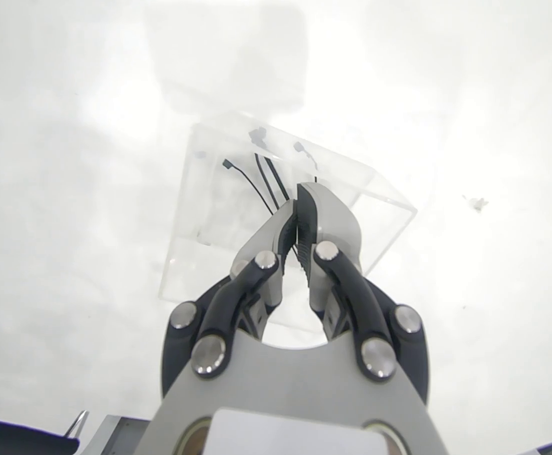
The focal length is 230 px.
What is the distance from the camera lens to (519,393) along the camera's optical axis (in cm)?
27.2

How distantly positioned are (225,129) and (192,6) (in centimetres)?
5.0

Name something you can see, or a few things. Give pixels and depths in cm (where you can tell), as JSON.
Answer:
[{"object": "small white scrap", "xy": [476, 203], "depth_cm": 12.9}, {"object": "clear box", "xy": [385, 201]}]

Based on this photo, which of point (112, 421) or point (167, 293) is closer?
point (167, 293)

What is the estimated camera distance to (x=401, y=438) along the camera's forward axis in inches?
2.09

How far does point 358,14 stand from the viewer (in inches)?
3.15

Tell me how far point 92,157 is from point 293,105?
112 millimetres

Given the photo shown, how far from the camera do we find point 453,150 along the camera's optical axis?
110 millimetres

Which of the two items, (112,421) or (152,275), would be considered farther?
(112,421)

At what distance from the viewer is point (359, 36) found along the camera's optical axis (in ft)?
0.28

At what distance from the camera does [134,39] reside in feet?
0.30

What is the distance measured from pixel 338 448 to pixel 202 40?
14.0 cm

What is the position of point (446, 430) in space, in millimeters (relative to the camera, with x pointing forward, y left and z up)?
(335, -243, -282)

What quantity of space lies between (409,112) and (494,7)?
0.162 feet

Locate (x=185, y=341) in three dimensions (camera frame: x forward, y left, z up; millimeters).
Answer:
(74, 26, -33)

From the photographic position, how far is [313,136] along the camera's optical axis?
112 mm

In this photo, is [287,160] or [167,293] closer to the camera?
[287,160]

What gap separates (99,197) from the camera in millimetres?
140
